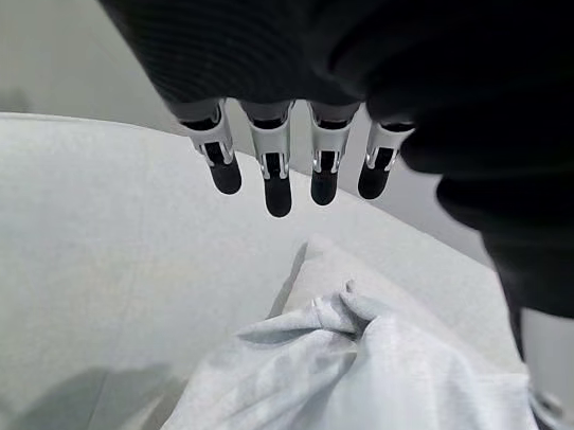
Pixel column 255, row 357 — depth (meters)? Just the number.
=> 0.208
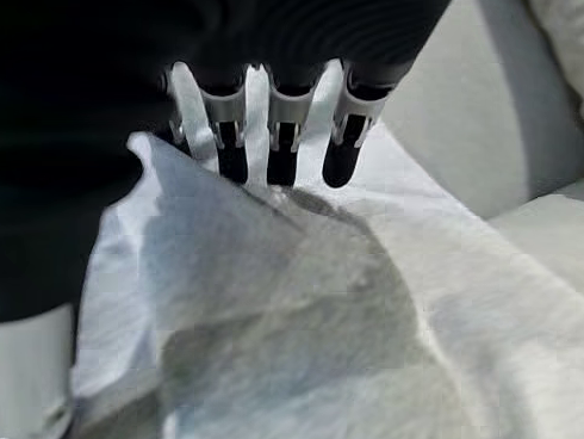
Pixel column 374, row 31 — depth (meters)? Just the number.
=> 0.081
